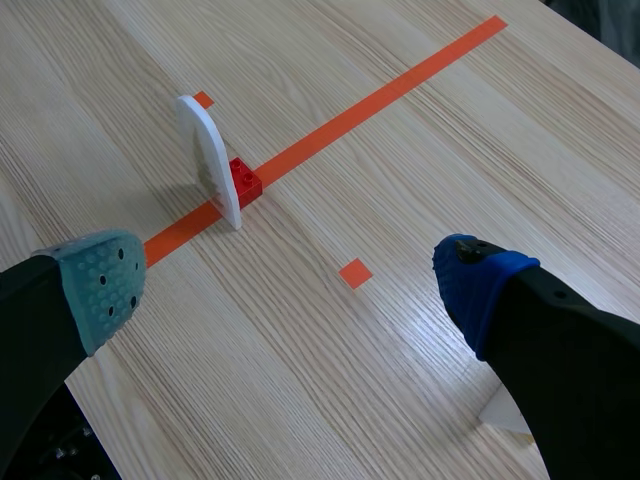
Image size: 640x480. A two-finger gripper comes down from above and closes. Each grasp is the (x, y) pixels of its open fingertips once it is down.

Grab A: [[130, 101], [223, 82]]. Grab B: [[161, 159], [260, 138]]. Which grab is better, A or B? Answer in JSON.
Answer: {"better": "B", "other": "misses"}

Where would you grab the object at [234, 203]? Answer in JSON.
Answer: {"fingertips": [[186, 156], [227, 130]]}

